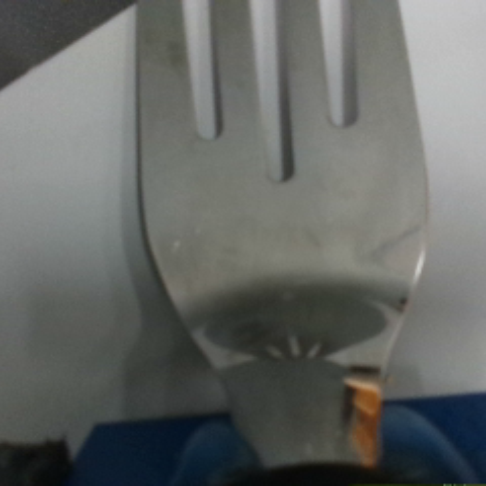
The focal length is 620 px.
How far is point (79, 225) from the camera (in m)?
0.10
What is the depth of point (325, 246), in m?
0.09
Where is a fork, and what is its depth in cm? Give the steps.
Position in the image: (282, 169)
Edges: (147, 234), (424, 230)
Size in pixels = sqrt((424 - 147)^2 + (234 - 230)^2) = 277 px
True size ≈ 4.0 cm
Distance from the camera = focal length * true size / size in pixels = 620 * 4.0 / 277 = 9.0 cm
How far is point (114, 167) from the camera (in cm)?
9.7
